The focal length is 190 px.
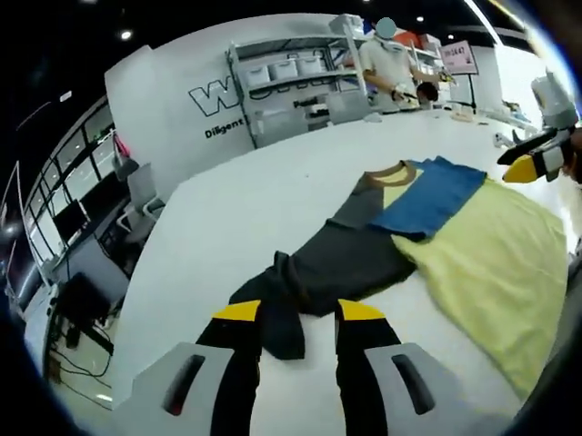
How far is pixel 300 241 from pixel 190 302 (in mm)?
181

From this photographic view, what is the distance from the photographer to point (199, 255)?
1.001 feet

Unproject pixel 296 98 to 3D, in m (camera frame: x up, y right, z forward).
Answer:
(1.710, 0.006, 2.401)

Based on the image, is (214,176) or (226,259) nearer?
(226,259)

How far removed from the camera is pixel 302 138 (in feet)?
2.986

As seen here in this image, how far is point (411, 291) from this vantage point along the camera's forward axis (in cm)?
15.8

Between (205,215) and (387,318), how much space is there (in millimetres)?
432

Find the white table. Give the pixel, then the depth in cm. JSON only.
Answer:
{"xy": [245, 209], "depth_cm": 40.4}

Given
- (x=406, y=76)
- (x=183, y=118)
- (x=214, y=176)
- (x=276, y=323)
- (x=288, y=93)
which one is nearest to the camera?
(x=276, y=323)

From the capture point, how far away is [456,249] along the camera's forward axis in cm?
17.2

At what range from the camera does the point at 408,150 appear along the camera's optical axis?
0.471m

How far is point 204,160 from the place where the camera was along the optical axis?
2.282m

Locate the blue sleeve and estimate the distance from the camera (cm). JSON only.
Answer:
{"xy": [432, 200], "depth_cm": 25.7}

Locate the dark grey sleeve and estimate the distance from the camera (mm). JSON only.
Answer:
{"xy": [350, 263], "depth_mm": 209}

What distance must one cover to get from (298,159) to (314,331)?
1.753 feet

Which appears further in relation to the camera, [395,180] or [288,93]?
[288,93]

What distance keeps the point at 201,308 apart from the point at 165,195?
2.518 metres

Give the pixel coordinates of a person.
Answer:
(389, 62)

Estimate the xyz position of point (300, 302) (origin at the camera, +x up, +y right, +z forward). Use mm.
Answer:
(-85, 5, 178)

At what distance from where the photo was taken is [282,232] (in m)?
0.301

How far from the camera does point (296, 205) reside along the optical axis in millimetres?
359
